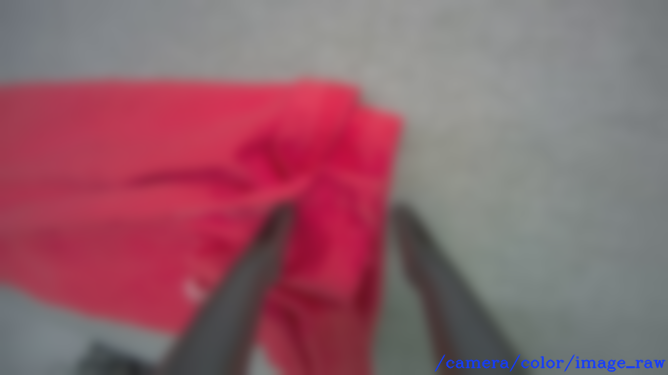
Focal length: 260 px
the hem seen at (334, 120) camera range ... 9 cm
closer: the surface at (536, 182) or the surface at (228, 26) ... the surface at (536, 182)
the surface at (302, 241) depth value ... 10 cm
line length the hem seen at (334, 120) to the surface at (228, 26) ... 7 cm
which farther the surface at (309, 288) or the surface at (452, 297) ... the surface at (309, 288)
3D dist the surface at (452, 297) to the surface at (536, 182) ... 5 cm
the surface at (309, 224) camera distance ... 10 cm
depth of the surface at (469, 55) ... 9 cm
